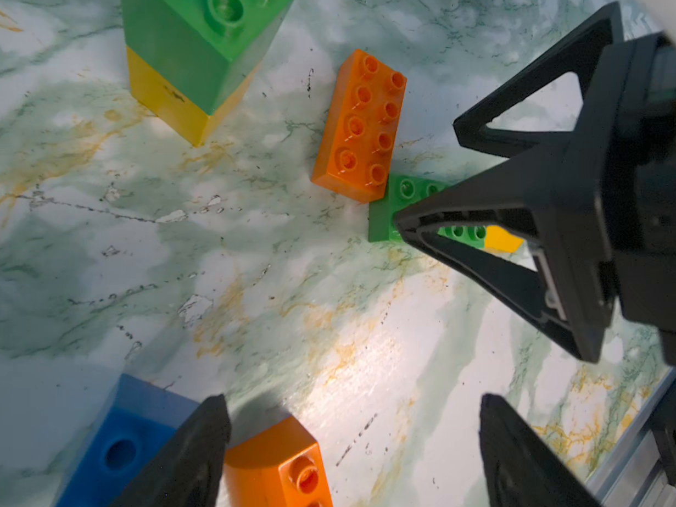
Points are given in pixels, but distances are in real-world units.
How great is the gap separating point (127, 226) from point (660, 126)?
17.0cm

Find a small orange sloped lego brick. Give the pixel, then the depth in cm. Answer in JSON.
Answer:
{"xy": [282, 486], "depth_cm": 13.9}

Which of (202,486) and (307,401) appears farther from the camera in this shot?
(307,401)

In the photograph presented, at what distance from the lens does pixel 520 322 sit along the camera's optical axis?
0.239 meters

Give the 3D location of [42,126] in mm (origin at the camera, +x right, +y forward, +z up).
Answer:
(-107, 131, 44)

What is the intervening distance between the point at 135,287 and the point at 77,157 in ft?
0.164

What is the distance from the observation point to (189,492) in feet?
0.272

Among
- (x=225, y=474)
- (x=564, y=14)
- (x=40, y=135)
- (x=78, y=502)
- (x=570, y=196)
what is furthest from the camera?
(x=564, y=14)

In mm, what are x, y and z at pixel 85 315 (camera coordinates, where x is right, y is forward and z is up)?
(-90, 138, -20)

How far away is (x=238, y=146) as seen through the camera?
0.162 m

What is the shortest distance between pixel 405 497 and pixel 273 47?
217 mm

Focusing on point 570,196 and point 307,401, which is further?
point 307,401

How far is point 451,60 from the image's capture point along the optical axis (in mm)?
223

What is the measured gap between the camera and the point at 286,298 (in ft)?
0.561

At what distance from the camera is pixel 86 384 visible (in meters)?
0.138

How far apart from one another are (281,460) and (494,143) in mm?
156

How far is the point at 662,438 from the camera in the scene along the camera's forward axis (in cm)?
29.9

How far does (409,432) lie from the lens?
199mm

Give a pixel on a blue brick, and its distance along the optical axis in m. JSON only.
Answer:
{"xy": [110, 463], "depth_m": 0.108}
